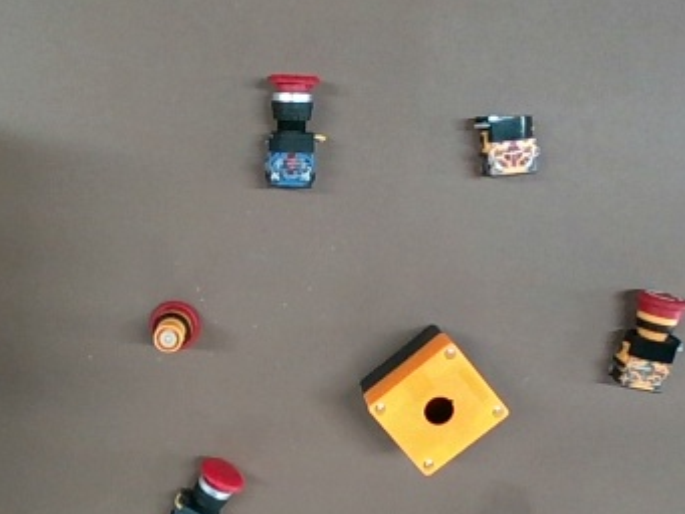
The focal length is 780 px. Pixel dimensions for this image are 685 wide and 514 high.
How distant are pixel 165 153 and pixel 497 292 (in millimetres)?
276

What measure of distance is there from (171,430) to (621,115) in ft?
1.388

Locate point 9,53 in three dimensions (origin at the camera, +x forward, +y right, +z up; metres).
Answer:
(0.565, -0.242, 0.147)

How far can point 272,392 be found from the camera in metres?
0.617

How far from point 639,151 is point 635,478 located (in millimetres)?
268

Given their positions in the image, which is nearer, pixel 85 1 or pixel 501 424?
pixel 85 1

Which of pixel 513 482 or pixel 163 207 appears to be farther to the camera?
pixel 513 482

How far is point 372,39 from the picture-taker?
0.590m

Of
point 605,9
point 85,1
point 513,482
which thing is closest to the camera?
point 85,1

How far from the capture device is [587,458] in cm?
65.0

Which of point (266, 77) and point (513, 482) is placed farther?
point (513, 482)

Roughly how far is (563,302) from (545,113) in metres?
0.145

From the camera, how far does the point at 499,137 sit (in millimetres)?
579

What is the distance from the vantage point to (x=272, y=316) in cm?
60.9

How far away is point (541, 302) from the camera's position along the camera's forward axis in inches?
24.73

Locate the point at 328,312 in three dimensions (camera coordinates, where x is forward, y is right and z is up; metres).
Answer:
(0.613, -0.012, -0.044)

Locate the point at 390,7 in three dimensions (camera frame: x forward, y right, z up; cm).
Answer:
(58.8, 3.3, 17.8)

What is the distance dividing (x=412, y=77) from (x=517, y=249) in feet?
0.503

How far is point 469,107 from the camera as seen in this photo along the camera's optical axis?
603 millimetres

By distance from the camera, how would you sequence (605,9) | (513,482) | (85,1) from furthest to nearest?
(513,482), (605,9), (85,1)

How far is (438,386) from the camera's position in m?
0.563

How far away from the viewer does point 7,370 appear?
594 millimetres

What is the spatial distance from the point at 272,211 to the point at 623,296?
11.21 inches
